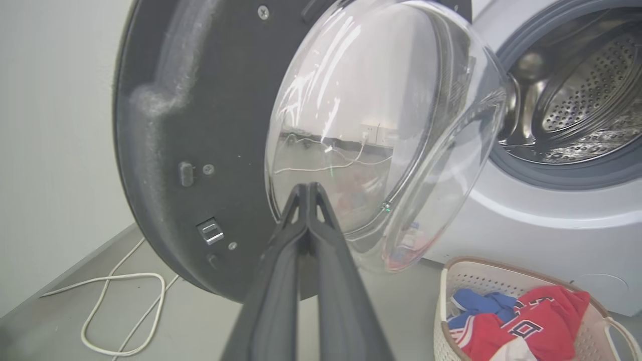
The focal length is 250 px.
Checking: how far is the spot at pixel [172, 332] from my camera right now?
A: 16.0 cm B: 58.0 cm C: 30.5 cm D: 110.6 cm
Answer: B
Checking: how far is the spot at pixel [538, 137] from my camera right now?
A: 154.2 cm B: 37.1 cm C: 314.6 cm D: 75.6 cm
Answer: D
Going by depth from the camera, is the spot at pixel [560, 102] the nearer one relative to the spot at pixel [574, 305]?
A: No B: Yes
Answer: A
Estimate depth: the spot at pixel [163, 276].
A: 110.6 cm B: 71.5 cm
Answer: B
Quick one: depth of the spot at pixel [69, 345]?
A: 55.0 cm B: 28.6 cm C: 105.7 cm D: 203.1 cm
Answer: A
